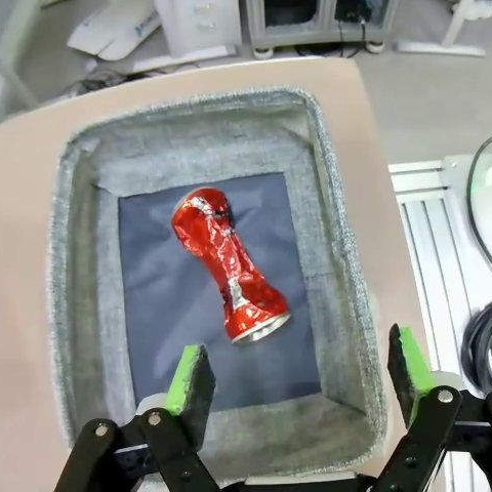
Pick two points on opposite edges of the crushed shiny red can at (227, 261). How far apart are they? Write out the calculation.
True size ≈ 12.7 cm
Endpoints: (191, 192), (266, 335)
Size in the image = √((266 − 191)² + (335 − 192)²) = 161 px
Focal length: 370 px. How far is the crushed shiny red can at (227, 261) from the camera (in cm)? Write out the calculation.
Distance from the camera = focal length × true size / size in the image = 370 × 12.7 / 161 = 29.2 cm
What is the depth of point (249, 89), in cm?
28.0
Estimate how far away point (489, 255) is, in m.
0.447
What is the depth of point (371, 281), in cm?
32.7
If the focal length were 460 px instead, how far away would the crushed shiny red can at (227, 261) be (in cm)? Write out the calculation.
Distance from the camera = focal length × true size / size in the image = 460 × 12.7 / 161 = 36.3 cm
